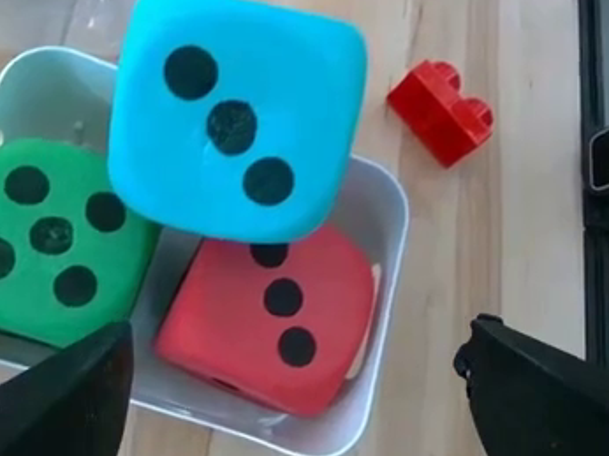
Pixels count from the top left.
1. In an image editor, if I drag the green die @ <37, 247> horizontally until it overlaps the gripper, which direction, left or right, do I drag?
right
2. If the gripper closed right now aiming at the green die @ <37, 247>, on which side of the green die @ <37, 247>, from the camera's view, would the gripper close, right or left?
right
